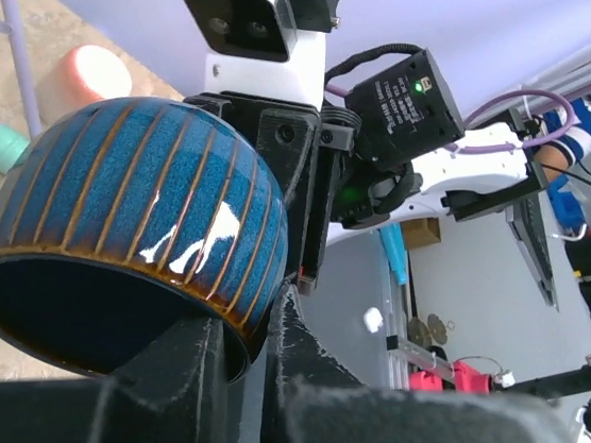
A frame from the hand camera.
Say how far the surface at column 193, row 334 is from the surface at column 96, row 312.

67 millimetres

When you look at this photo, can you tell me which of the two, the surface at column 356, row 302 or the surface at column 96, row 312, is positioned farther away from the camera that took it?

the surface at column 356, row 302

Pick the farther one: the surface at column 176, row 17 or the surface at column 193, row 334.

the surface at column 176, row 17

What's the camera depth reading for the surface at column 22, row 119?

513 millimetres

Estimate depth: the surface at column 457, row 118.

256 millimetres

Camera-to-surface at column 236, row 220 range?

110 millimetres

